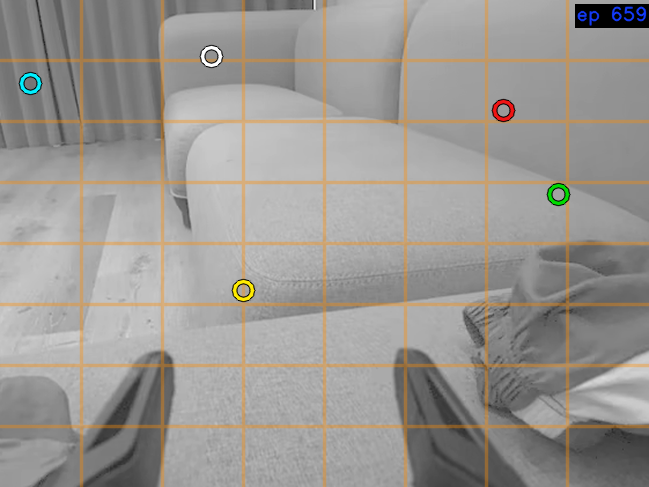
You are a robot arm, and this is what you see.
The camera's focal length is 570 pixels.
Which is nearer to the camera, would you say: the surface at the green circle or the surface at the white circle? The surface at the green circle
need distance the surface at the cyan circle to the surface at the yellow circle Around 3.2 metres
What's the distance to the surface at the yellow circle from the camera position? Around 0.6 metres
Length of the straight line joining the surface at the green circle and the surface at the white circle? Around 2.2 metres
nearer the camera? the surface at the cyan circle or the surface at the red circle The surface at the red circle
